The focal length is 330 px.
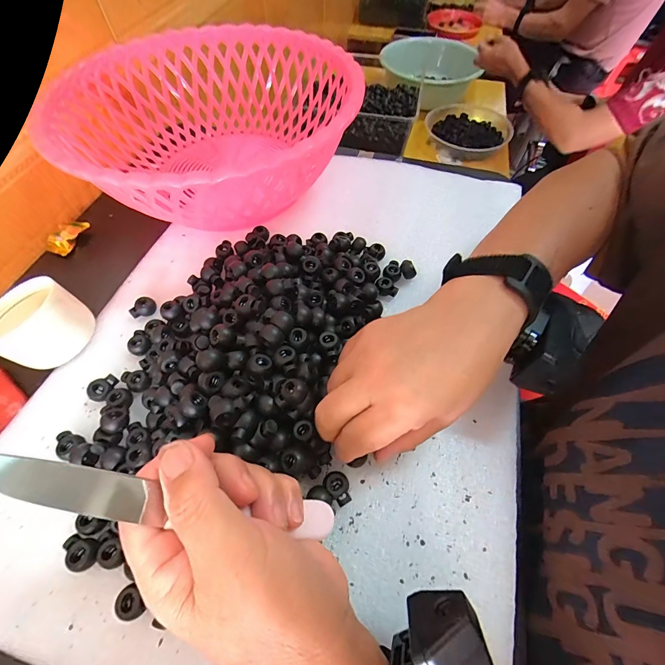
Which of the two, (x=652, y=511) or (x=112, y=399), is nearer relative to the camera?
(x=652, y=511)

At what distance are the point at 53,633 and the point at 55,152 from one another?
0.333 metres

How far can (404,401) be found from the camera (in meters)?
0.182

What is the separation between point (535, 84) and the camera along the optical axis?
2.483ft

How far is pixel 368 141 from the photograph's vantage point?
78.1 centimetres

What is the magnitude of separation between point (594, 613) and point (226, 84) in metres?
0.608

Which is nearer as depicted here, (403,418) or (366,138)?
(403,418)

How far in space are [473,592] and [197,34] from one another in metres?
0.612

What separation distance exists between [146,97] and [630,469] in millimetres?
586

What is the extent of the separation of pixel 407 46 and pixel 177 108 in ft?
3.919

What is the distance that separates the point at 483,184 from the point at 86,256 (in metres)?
0.481

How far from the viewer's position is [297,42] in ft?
1.281

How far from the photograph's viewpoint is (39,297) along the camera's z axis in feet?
0.856

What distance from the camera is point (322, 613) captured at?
13.2 cm

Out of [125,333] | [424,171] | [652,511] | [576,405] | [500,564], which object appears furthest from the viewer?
[424,171]

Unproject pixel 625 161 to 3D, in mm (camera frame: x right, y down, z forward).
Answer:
(223, -130, 250)

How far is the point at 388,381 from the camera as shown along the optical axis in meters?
0.187

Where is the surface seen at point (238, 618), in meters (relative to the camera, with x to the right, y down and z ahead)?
(-0.035, 0.105, 0.118)

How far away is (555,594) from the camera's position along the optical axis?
0.620ft

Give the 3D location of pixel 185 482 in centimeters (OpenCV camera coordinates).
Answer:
(-6.2, 6.3, 13.7)

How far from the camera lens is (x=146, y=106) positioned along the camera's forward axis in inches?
16.08

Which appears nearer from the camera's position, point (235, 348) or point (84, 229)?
point (235, 348)

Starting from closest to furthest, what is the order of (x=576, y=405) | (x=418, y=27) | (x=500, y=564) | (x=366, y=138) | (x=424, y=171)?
(x=500, y=564), (x=576, y=405), (x=424, y=171), (x=366, y=138), (x=418, y=27)
